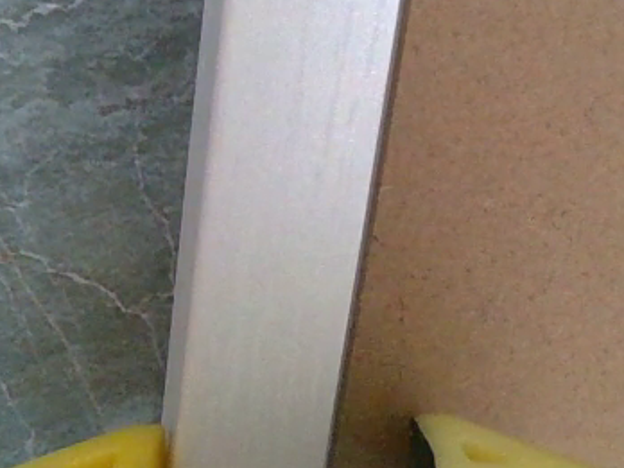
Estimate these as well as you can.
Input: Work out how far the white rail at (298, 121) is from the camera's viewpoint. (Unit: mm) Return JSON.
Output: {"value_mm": 71}
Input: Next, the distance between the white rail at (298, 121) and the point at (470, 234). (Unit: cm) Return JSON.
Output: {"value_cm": 4.0}
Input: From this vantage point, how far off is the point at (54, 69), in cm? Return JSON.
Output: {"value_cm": 9.0}
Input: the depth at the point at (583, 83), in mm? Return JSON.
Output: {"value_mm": 98}
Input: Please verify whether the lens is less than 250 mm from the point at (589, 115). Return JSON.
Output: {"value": true}
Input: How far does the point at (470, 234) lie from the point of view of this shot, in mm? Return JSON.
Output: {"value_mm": 101}
